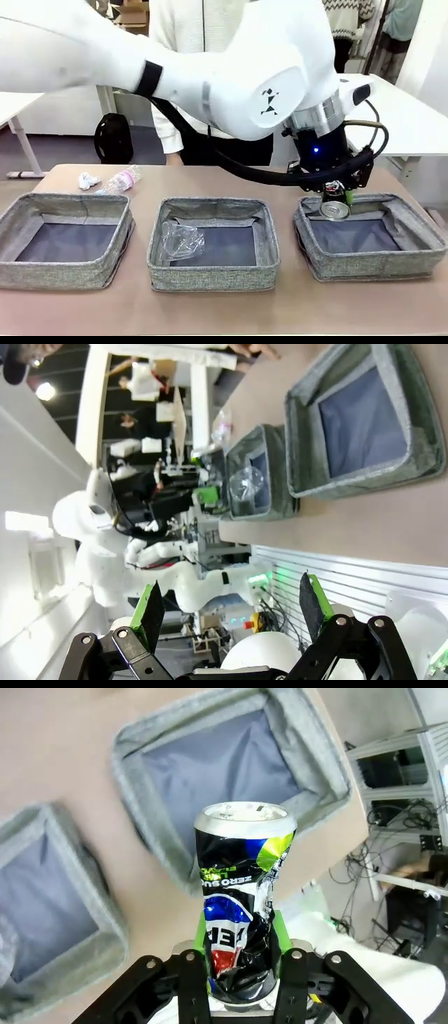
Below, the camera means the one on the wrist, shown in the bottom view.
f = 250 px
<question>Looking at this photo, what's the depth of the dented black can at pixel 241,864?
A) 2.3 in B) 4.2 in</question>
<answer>B) 4.2 in</answer>
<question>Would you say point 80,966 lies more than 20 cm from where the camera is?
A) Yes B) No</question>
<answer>A) Yes</answer>
